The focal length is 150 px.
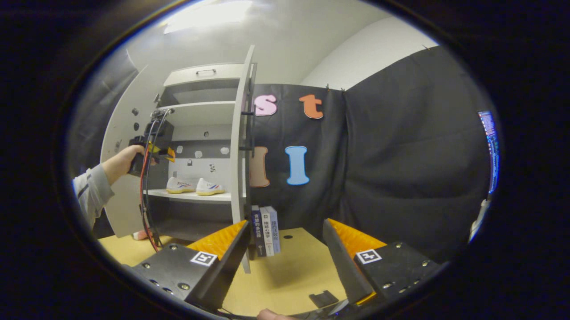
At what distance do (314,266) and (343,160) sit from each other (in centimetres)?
91.4

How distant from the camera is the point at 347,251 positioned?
79 millimetres

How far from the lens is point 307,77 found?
2019mm

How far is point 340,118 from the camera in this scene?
43.68 inches

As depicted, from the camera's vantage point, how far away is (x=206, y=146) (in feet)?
2.428

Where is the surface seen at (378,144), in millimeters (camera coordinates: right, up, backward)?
(649, 146, -830)

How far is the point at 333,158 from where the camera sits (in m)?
1.066

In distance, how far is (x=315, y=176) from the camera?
1.055 metres

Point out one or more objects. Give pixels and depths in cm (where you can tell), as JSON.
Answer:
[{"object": "cabinet", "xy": [201, 146], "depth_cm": 73.0}, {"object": "bar handle", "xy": [251, 129]}, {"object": "table", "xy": [294, 271]}]

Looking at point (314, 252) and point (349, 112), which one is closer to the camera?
point (314, 252)

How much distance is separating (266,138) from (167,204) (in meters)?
0.855

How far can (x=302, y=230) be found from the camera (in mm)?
958

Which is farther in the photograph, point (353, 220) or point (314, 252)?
point (353, 220)

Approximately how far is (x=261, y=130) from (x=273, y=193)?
53.9cm

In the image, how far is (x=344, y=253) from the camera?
0.078 meters

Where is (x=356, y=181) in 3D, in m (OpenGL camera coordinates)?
(0.551, -0.163, -1.006)

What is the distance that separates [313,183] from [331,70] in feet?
5.317
